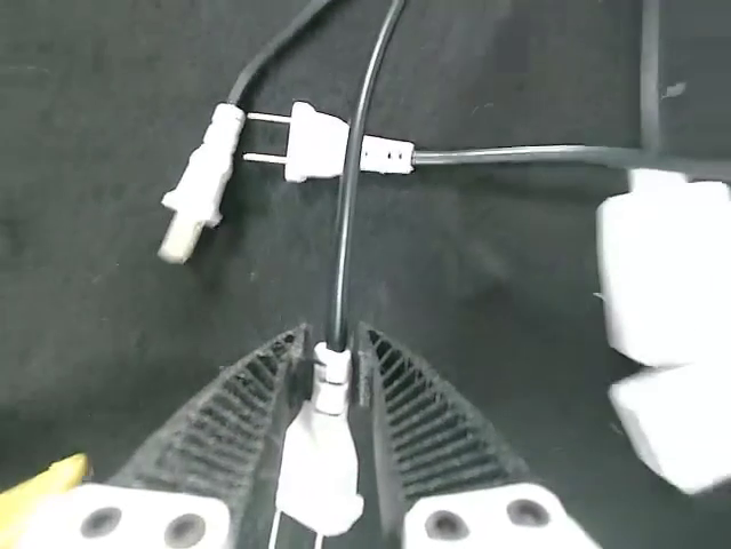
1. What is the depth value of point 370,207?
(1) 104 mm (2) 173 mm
2
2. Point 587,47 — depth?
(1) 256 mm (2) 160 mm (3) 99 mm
2
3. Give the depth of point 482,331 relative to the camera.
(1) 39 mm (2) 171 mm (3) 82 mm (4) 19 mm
2
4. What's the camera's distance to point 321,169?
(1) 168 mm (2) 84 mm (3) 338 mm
1
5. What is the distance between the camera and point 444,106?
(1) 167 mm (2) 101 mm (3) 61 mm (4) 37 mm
1
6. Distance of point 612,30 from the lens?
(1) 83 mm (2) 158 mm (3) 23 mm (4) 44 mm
2
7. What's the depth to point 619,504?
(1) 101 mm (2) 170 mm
2
